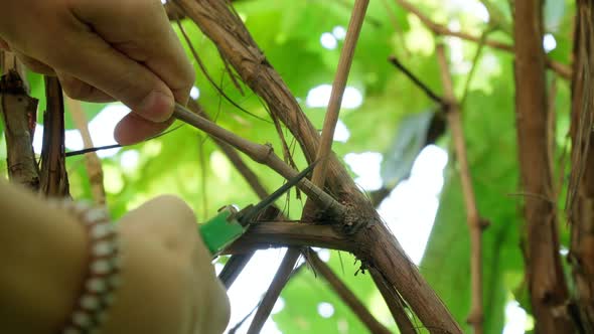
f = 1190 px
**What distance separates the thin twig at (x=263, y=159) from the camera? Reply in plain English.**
Its depth is about 77.4 centimetres.

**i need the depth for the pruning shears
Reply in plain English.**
It's about 72.0 centimetres away.

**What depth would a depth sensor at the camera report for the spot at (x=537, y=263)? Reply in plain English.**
Approximately 112.9 centimetres.

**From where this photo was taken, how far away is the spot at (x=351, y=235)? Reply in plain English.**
The depth is 78.1 centimetres.

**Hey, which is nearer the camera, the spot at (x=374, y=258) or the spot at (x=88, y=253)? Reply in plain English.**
Going with the spot at (x=88, y=253).

